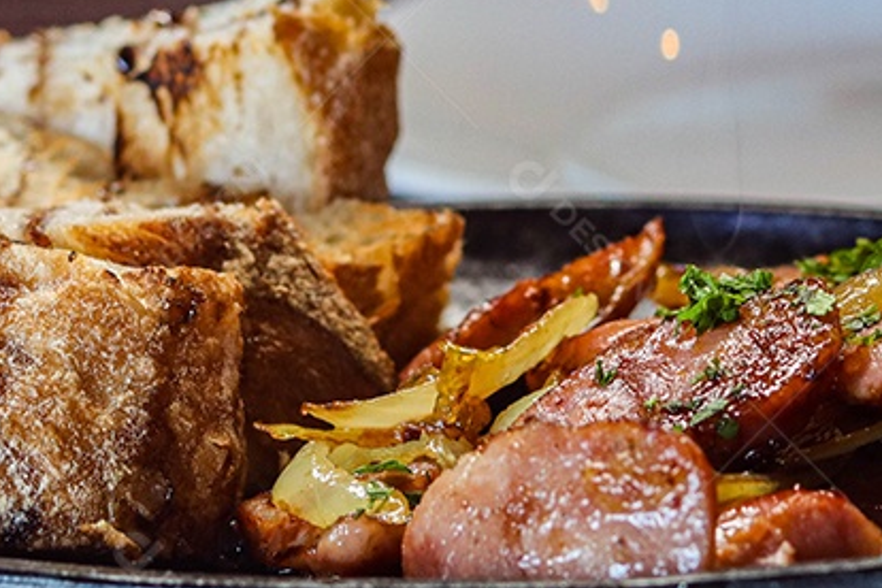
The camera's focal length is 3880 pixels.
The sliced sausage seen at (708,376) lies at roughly 47.4 cm from the camera.
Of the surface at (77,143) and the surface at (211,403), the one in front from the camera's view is the surface at (211,403).
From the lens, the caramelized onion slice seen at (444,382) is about 50.0 cm away.
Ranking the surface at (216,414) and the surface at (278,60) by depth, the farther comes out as the surface at (278,60).
